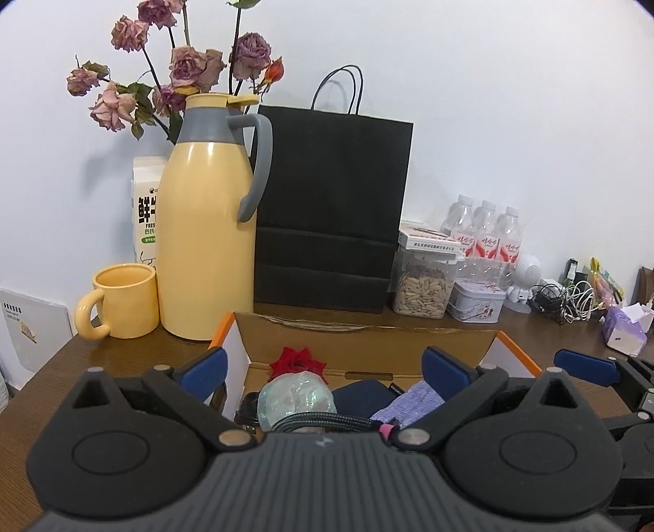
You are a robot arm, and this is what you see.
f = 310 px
Please tell me whether the point at (436,108) or the thermos at (207,242) is farther from the camera.
Answer: the point at (436,108)
Depth-wise, the point at (299,208) or the cardboard box at (368,340): which comes first?
Answer: the cardboard box at (368,340)
The point at (498,158) and the point at (266,216): which one is nearer to the camera?
Answer: the point at (266,216)
Distance, the cardboard box at (368,340) to the point at (116,477)?
Answer: approximately 31.2 cm
